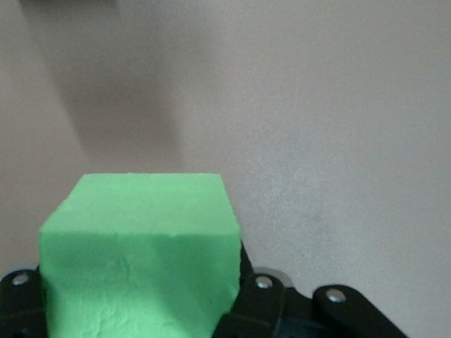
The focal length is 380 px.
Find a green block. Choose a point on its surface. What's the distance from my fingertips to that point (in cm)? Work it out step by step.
Where the fingertips would meet: pixel (152, 257), depth ≈ 16.4 cm
Green block: pixel (138, 251), depth ≈ 10.6 cm
Forward = object depth - fingertip depth = 10.6 - 16.4 = -5.8 cm
Right of the fingertips ≈ 0.0 cm
Down from the fingertips ≈ -2.4 cm
Distance = √(forward² + right² + down²) = √((-5.8)² + 0.0² + (-2.4)²) = 6.3 cm
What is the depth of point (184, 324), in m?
0.108
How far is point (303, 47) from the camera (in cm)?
23.7
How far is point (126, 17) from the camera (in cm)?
24.1
